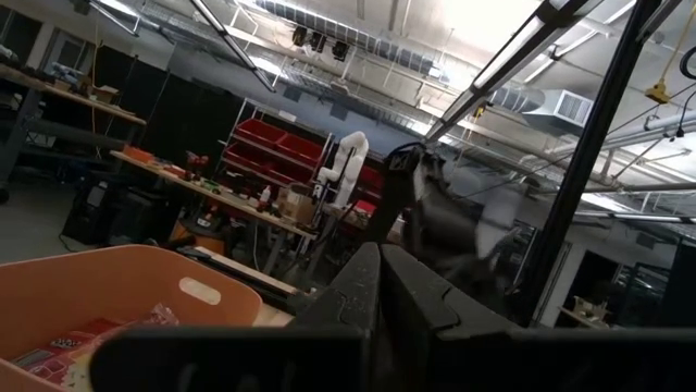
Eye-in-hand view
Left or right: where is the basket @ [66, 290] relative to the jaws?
Left
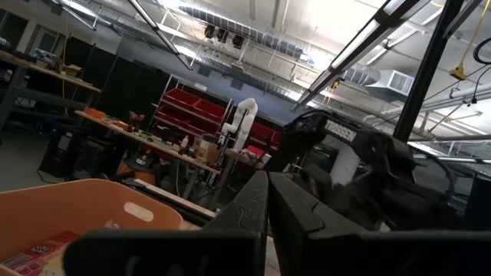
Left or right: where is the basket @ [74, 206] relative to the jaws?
Left
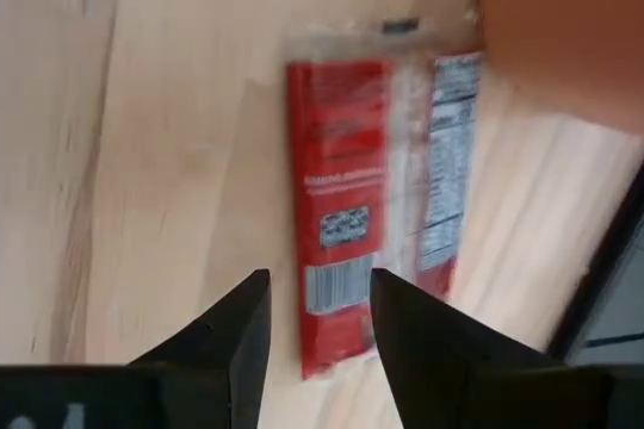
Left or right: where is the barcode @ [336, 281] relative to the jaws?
Right
